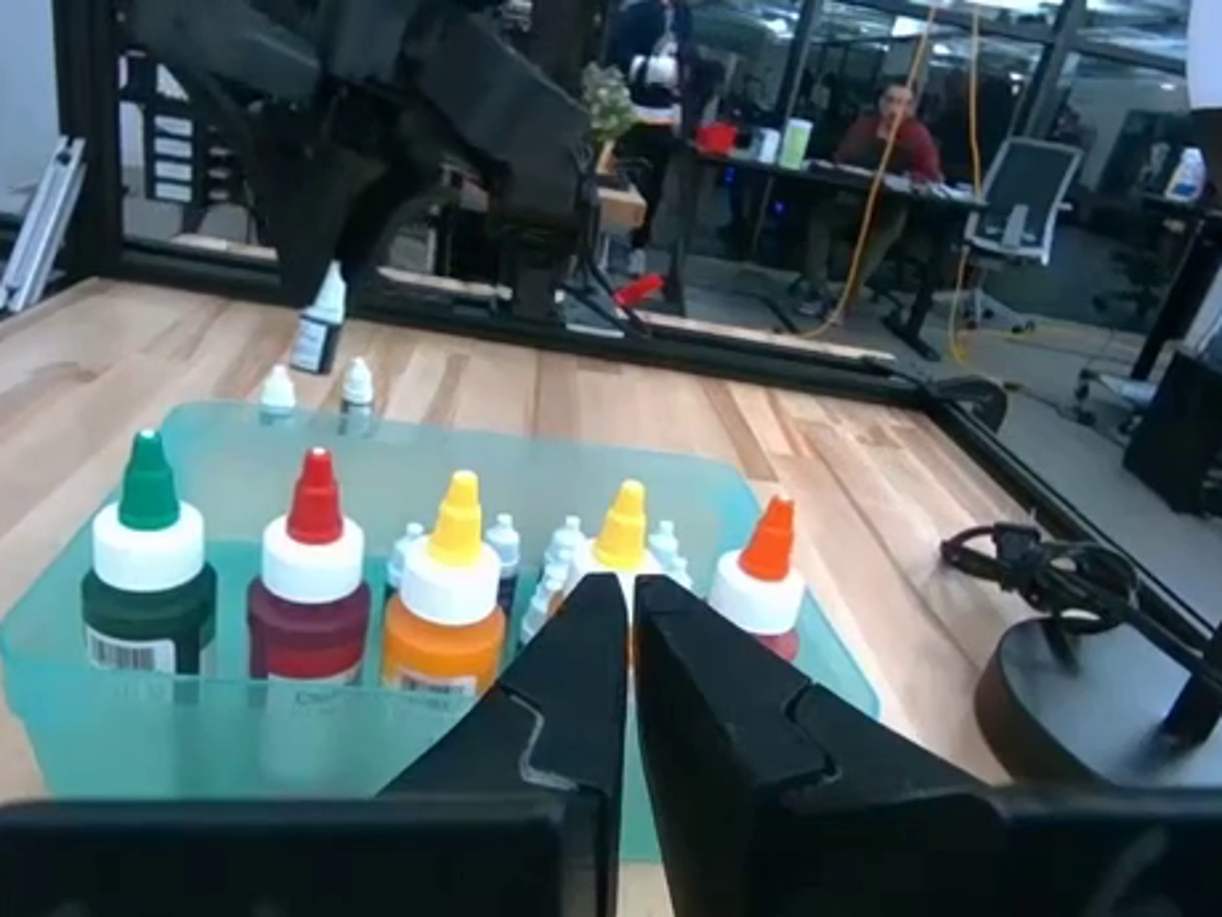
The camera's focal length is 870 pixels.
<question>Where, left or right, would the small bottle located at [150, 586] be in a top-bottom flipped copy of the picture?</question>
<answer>left</answer>
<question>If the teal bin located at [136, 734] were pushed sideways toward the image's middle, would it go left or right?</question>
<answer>right</answer>
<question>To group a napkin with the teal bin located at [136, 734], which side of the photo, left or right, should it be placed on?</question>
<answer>left</answer>
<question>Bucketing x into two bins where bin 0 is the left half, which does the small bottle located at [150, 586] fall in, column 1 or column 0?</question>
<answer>column 0</answer>
